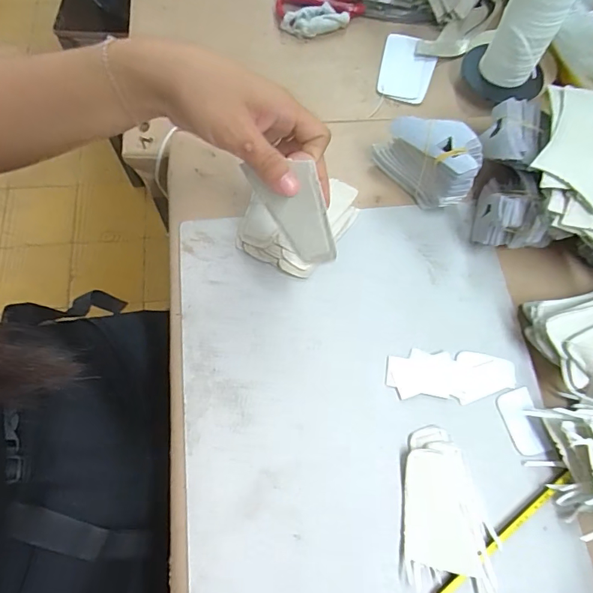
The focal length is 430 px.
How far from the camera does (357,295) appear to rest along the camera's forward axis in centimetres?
39.8

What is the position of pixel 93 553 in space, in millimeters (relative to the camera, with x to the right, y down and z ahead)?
(-154, 194, 327)

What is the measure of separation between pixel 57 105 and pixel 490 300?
0.388 m

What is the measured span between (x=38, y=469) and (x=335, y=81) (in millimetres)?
511

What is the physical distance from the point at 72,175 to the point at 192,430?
3.903ft

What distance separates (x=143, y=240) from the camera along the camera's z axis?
49.91 inches

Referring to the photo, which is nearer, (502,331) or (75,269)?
(502,331)

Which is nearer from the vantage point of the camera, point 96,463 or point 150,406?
point 96,463

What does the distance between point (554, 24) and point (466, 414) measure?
408 millimetres

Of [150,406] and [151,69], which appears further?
[150,406]

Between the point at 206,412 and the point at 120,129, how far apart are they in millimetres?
226

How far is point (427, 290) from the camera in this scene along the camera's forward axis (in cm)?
40.7

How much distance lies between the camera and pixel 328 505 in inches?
13.27

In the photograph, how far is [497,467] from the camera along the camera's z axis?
0.350m

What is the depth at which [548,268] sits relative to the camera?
0.412 metres

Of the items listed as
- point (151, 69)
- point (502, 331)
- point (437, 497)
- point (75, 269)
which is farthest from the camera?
point (75, 269)

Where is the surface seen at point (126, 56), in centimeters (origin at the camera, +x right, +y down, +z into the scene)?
(-10.7, -15.0, 27.1)

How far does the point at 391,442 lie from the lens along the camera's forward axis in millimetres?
353

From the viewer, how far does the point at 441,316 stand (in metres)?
0.395

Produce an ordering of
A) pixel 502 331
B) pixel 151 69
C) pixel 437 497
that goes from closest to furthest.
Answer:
pixel 151 69 → pixel 437 497 → pixel 502 331

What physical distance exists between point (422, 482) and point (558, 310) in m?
0.184

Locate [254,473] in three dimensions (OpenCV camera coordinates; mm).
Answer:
(-33, 141, 344)

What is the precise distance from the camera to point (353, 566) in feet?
1.055
